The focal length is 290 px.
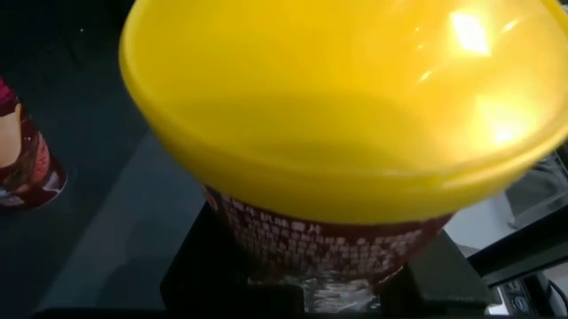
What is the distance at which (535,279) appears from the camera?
437 mm

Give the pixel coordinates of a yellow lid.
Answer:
(345, 97)

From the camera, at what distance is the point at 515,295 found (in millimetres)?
433
